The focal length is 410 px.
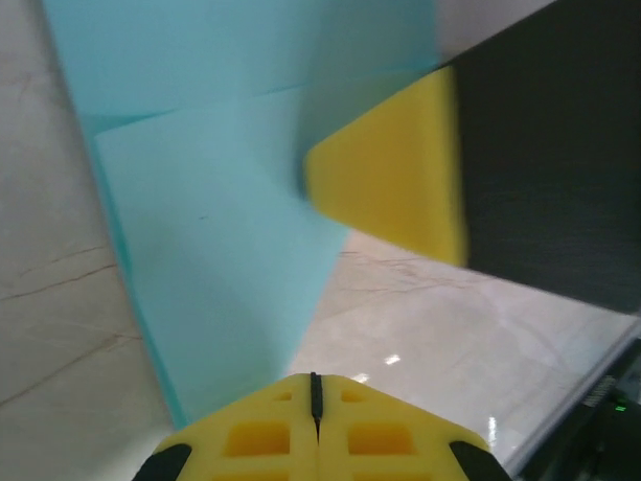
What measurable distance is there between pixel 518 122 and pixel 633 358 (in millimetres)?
372

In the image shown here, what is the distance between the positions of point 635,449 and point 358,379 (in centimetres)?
25.7

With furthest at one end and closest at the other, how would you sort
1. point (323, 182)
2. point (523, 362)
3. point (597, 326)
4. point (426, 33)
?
point (597, 326) > point (523, 362) > point (426, 33) > point (323, 182)

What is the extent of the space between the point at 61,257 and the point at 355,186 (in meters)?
0.058

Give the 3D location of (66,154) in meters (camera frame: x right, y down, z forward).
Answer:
(-0.044, -0.015, 0.070)

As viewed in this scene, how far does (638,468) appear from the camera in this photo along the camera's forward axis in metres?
0.266

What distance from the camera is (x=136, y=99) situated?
75 millimetres

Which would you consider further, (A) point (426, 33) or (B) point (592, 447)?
(B) point (592, 447)

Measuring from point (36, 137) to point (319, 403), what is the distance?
67 mm

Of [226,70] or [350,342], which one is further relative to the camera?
[350,342]

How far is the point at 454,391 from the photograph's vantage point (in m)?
0.174

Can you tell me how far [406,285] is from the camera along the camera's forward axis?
137 mm

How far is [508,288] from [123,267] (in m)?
0.163

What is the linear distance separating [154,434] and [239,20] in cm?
9.2

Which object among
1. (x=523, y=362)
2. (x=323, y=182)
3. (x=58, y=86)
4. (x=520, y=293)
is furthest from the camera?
(x=523, y=362)

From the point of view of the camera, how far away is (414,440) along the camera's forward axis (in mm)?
64

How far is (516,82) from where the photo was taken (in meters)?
0.066

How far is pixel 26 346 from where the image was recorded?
7.2cm

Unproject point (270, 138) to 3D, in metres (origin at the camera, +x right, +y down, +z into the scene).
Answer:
(-0.011, -0.023, 0.094)

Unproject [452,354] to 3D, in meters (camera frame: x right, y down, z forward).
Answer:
(0.054, 0.047, 0.167)

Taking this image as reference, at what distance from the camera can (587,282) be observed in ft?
0.233

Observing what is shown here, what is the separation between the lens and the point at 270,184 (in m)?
0.096

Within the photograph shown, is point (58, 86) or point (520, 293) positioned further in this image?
point (520, 293)
